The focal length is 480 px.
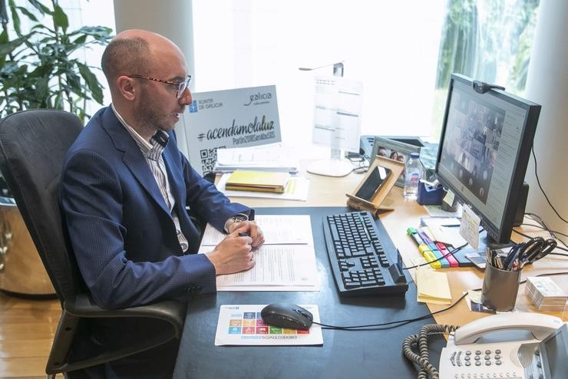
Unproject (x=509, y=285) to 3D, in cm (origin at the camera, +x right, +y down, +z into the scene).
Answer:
(51, 22, 109)

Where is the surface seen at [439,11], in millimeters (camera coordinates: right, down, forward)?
(836, -960, 2570)

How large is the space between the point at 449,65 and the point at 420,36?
0.97ft

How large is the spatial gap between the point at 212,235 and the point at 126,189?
0.34m

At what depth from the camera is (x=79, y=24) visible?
2.69m

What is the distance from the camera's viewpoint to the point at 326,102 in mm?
2043

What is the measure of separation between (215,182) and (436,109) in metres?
1.50

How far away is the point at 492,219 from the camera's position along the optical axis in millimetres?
1257

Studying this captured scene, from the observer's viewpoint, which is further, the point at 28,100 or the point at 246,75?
the point at 246,75

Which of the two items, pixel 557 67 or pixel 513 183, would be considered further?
pixel 557 67

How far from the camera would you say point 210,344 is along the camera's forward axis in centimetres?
100

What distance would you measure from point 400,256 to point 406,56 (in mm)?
1705

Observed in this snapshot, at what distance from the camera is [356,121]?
2002mm

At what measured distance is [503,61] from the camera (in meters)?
2.76

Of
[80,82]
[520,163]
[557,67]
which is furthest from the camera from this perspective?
[80,82]

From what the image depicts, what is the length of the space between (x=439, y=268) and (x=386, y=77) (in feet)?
5.25

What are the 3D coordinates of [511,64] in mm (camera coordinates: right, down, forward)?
(1310, -718, 2750)

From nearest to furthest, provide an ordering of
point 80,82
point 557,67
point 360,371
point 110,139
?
point 360,371 → point 110,139 → point 557,67 → point 80,82

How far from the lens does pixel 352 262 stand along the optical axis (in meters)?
1.29

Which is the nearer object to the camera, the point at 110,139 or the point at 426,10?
the point at 110,139

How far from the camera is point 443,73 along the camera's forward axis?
2.76m

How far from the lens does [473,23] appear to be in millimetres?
2705

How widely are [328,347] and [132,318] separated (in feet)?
1.99
